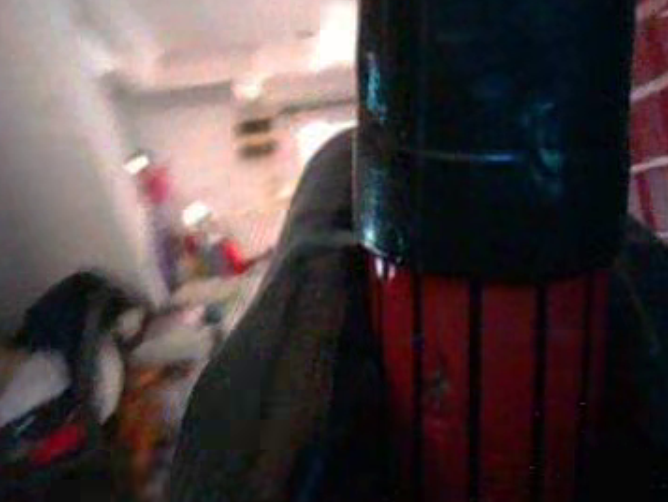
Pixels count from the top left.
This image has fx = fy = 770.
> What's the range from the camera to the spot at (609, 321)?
6.5 centimeters
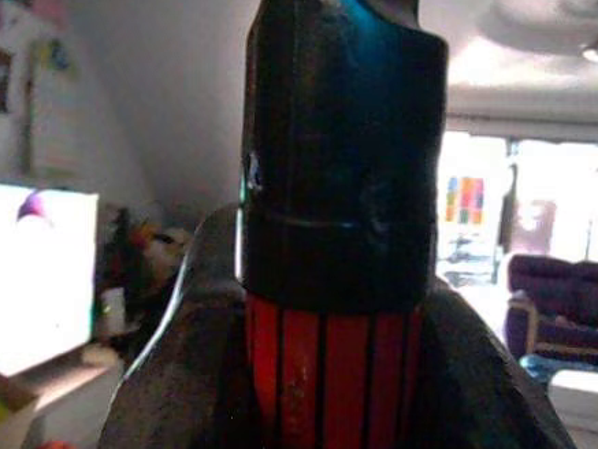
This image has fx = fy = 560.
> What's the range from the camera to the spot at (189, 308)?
6.6 centimeters
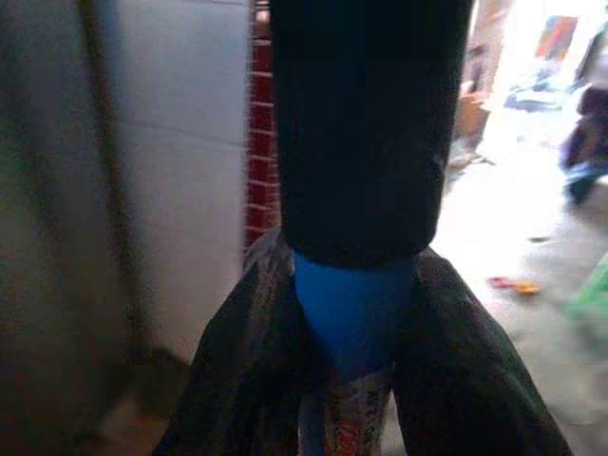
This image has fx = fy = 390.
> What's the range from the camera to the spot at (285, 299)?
6.4 centimeters
